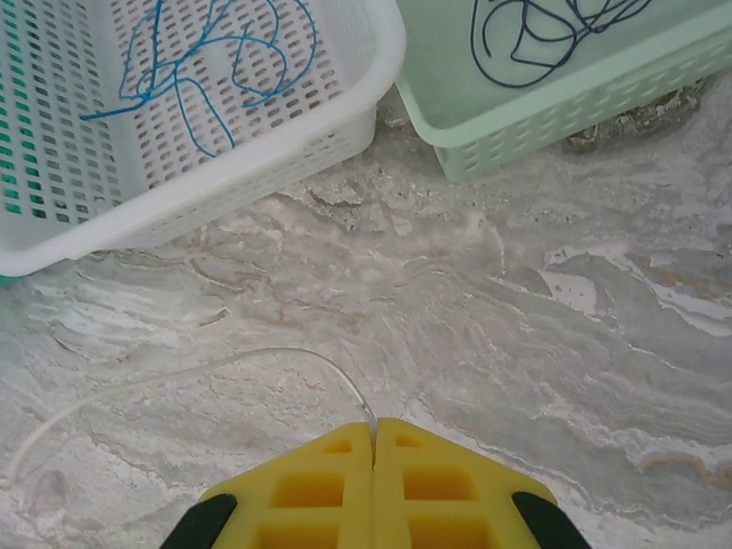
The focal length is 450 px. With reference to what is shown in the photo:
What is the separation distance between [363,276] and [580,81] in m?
0.163

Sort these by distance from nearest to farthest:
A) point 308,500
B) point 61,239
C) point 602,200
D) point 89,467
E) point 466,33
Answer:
point 308,500 → point 61,239 → point 602,200 → point 466,33 → point 89,467

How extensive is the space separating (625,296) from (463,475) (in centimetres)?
22.3

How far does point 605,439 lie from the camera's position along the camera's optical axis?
24.0 cm

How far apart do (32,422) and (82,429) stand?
49mm

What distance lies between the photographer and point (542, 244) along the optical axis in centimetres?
26.7

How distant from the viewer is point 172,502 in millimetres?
300

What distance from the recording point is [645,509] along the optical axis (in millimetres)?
230

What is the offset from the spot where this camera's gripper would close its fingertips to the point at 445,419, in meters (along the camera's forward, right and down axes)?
(0.171, 0.045, 0.050)

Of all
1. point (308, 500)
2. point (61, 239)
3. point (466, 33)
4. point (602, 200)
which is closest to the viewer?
point (308, 500)

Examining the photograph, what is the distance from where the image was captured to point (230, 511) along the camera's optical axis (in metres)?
0.060

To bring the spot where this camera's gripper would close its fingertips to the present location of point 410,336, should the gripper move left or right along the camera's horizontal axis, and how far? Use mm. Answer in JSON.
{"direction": "right", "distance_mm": 25}

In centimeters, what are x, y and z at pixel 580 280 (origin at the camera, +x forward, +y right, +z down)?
(25.8, 12.4, 0.3)

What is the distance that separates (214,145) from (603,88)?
0.261 meters

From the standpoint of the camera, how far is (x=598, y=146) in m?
0.269

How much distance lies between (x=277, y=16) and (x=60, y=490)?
1.274 ft

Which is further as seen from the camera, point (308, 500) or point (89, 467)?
point (89, 467)

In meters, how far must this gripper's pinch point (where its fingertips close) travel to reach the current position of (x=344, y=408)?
0.195

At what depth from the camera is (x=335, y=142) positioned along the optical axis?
258 mm

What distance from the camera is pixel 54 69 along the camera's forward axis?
0.334 metres

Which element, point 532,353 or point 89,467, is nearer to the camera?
point 532,353

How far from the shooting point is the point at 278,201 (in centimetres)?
32.1

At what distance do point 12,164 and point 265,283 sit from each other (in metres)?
0.173

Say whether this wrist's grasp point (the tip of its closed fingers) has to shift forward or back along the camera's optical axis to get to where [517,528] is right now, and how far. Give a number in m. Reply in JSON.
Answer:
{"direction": "back", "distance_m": 0.038}

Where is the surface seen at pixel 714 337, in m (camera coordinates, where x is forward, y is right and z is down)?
(0.235, 0.184, 0.033)

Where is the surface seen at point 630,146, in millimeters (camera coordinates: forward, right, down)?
(264, 157, -76)

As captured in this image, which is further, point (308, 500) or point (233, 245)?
point (233, 245)
